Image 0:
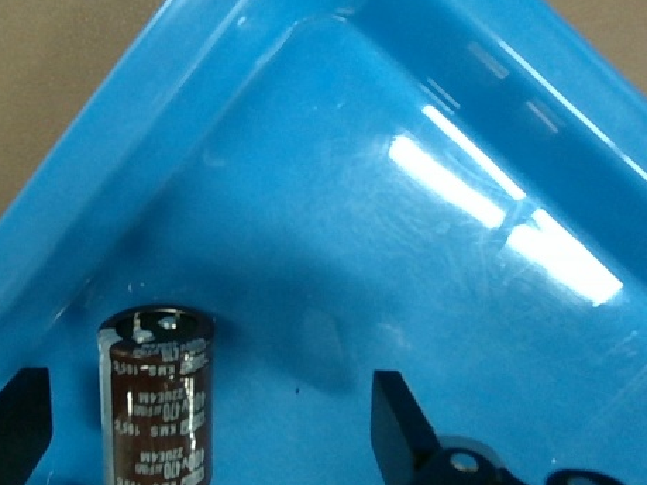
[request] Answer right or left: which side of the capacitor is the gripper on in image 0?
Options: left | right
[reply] right
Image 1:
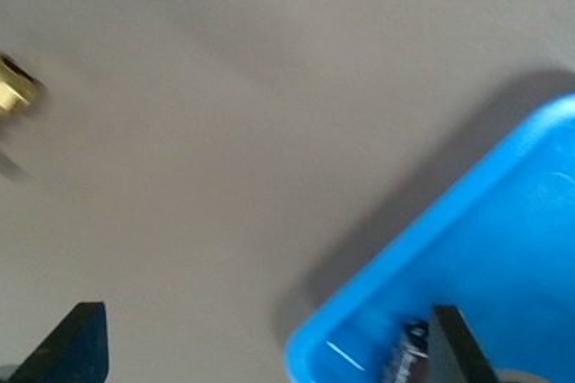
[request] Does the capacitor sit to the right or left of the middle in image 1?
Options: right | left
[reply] right
